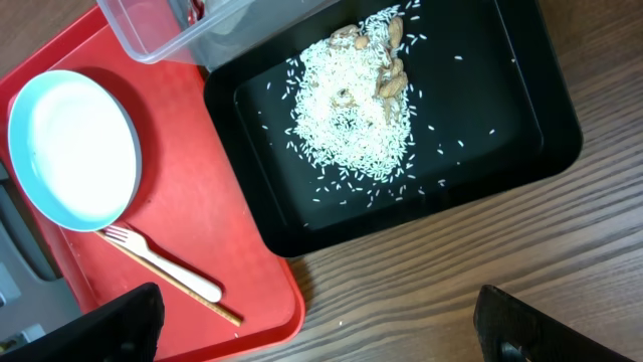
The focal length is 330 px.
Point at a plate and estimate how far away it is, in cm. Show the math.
Pixel: (74, 147)
Edges: (38, 77), (111, 222)
Span in pixels = sqrt((111 - 38)^2 + (222 - 77)^2) = 162 px
True span ≈ 18.4 cm
Distance = focal length * true span / span in pixels = 330 * 18.4 / 162 = 37.5 cm
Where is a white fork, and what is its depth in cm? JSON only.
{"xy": [119, 235], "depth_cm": 39.3}
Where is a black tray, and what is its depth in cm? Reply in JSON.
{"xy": [498, 92], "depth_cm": 27.2}
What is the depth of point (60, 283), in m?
0.424
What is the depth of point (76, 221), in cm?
39.3
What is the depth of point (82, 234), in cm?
41.3
